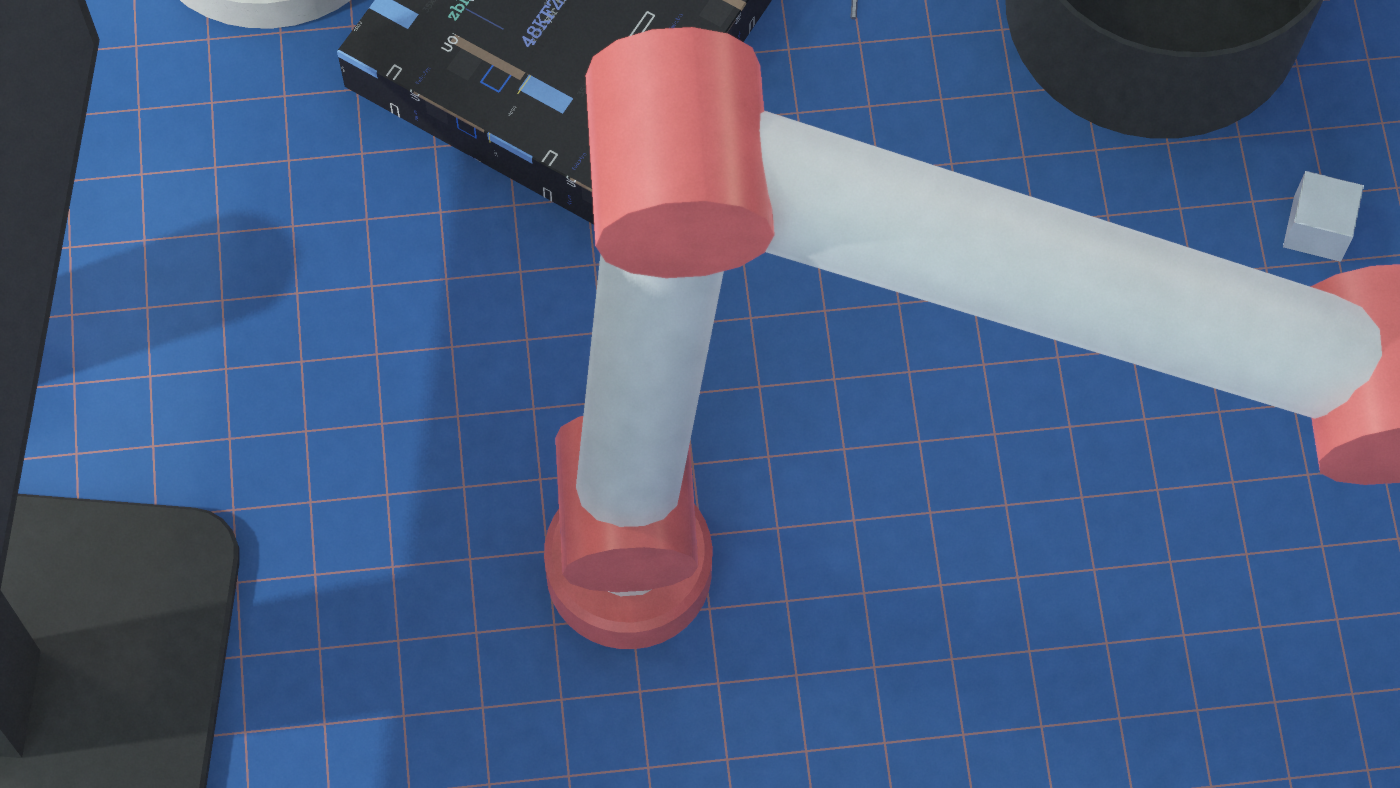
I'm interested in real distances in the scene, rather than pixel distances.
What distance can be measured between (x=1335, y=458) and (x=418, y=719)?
0.510 m

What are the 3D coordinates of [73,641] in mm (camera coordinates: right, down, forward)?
(-312, 123, 1461)

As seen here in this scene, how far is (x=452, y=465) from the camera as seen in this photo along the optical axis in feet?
4.951

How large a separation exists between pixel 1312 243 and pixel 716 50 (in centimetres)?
59.4

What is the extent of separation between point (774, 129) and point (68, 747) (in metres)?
0.577

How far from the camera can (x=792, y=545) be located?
149.4cm

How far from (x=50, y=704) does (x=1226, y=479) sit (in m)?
0.605

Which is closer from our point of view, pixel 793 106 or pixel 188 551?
pixel 188 551

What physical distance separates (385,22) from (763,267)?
0.240m

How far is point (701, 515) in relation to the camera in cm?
146.7

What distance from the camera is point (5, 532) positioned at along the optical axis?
1.334 metres

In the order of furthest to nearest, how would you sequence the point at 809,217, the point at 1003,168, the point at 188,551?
1. the point at 1003,168
2. the point at 188,551
3. the point at 809,217

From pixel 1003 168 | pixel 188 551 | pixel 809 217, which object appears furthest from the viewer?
pixel 1003 168

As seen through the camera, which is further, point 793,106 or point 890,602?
point 793,106

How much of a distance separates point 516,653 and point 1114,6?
1.607 ft

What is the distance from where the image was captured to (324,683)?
1464 mm

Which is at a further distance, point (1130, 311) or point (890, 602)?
point (890, 602)

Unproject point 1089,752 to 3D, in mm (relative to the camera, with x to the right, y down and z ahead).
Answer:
(193, 178, 1454)

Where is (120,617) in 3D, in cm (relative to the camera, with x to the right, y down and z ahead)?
(-29.0, 11.2, 146.6)

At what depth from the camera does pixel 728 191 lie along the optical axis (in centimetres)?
102.7

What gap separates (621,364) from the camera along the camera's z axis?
1188 millimetres

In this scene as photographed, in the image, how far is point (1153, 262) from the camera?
1.112m

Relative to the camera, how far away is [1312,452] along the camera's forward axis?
1.517 metres
